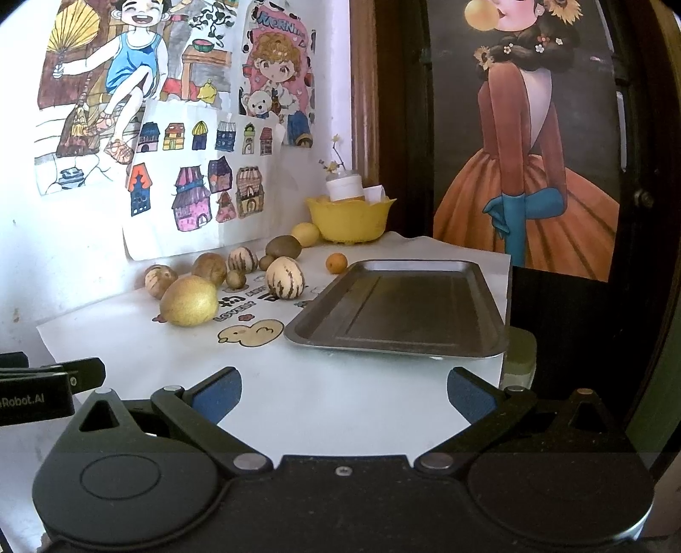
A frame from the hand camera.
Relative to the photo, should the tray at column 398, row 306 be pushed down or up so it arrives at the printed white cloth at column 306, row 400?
Down.
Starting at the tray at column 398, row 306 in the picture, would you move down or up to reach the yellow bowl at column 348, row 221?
Up.
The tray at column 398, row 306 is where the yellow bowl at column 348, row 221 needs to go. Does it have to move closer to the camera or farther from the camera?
Closer.
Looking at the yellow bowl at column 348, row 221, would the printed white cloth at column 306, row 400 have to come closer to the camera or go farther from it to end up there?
Farther.
